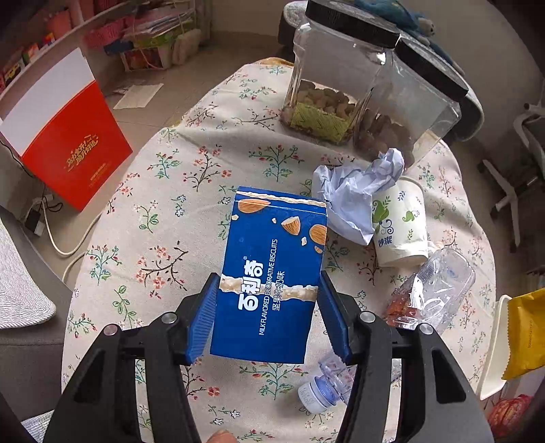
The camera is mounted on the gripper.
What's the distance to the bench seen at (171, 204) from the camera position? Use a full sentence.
The bench seen at (171, 204) has a depth from the camera of 19.4 cm.

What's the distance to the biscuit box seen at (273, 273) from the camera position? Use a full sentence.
The biscuit box seen at (273, 273) has a depth from the camera of 10.9 cm.

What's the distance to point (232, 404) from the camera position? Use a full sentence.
Point (232, 404) has a depth from the camera of 13.2 cm.

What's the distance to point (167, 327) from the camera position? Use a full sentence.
Point (167, 327) has a depth from the camera of 6.7 cm.

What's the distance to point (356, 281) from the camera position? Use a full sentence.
Point (356, 281) has a depth from the camera of 18.4 cm.

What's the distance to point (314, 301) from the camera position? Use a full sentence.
Point (314, 301) has a depth from the camera of 10.7 cm.

